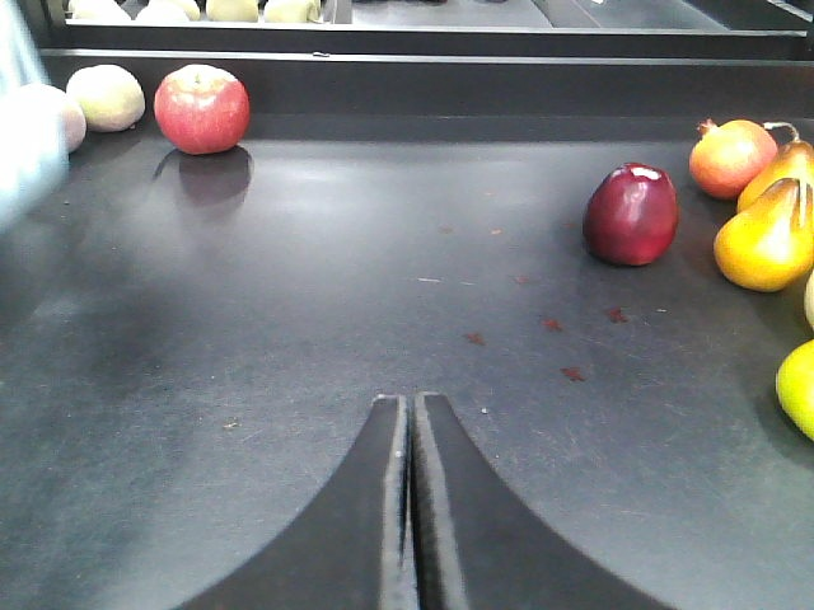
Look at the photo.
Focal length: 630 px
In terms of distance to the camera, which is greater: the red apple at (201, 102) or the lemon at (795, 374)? the red apple
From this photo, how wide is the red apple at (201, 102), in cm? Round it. 10 cm
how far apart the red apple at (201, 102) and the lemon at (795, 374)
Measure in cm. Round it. 59 cm
